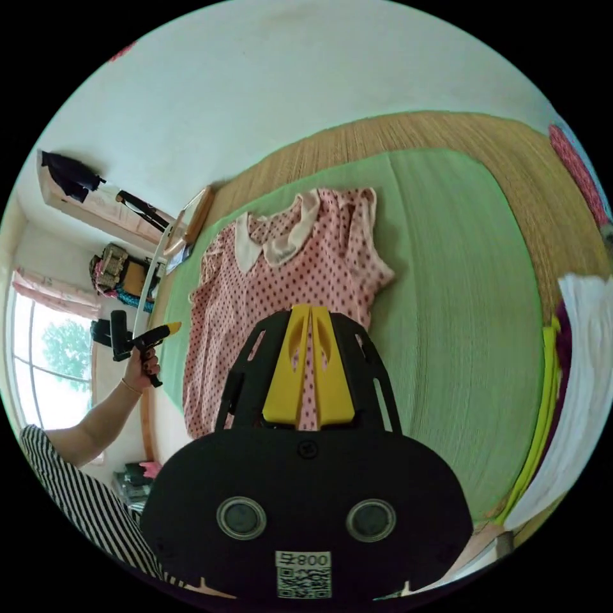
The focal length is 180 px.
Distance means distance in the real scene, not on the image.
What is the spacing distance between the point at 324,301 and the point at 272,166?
2.016 feet

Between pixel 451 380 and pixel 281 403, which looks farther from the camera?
pixel 451 380

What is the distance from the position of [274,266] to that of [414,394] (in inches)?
14.10

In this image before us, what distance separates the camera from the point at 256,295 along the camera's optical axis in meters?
0.388

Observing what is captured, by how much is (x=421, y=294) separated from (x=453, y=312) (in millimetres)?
55

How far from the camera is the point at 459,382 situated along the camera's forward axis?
18.5 cm

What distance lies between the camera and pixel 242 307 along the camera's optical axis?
0.418 m

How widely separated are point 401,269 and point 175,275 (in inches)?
39.63

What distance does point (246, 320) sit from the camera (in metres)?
0.391

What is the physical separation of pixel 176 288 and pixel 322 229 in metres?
0.765

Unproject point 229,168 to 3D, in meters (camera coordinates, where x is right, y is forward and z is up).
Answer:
(-0.402, 0.681, 0.729)

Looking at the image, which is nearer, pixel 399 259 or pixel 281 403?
pixel 281 403

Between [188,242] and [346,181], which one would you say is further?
[188,242]

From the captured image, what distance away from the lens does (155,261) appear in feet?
3.194

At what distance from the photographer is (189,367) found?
0.491 metres

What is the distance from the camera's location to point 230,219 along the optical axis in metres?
0.594

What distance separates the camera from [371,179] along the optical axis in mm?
323

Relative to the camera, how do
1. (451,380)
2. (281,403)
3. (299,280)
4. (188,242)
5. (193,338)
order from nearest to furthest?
(281,403), (451,380), (299,280), (193,338), (188,242)

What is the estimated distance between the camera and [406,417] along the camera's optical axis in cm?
20.8

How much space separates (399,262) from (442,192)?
0.609 ft

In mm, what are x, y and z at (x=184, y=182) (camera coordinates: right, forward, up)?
(-739, 740, 772)

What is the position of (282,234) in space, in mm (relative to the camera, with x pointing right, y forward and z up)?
(-65, 413, 192)

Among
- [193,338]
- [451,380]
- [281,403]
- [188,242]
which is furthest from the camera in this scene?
[188,242]
